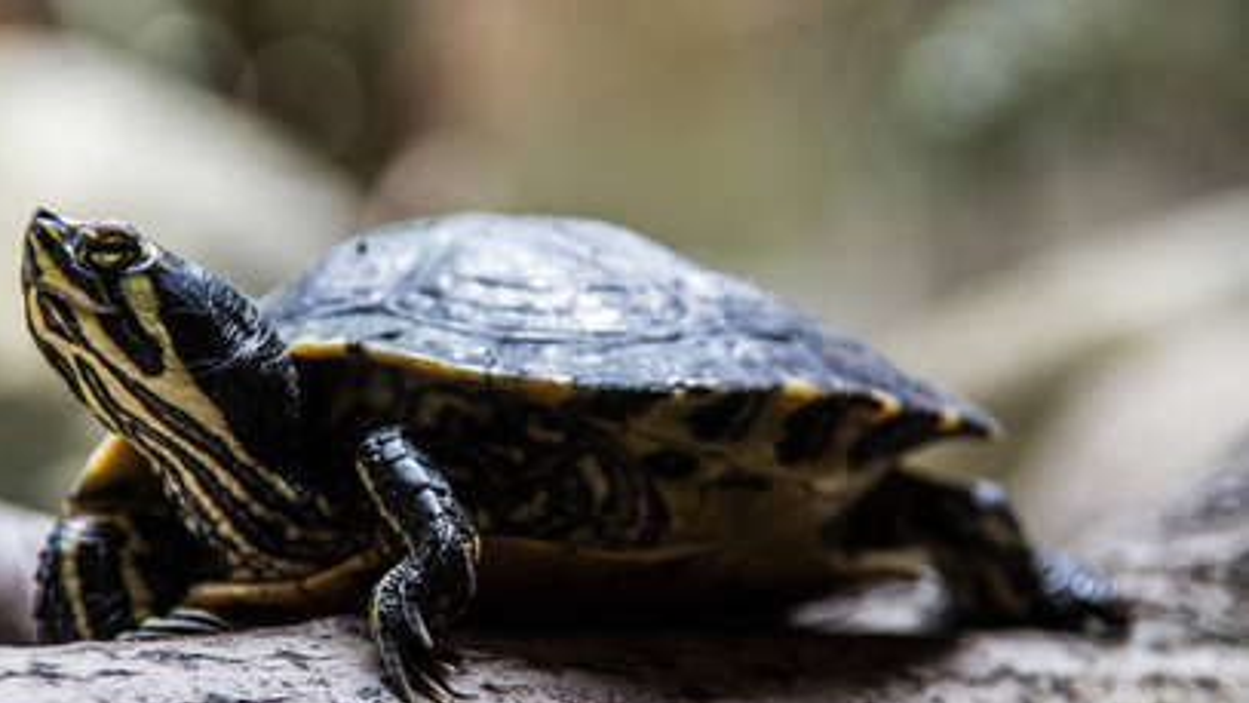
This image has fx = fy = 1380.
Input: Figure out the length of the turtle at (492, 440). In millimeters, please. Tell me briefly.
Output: Around 275 millimetres, longest side.
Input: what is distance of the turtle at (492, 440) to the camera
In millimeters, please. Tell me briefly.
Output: Its depth is about 350 millimetres.
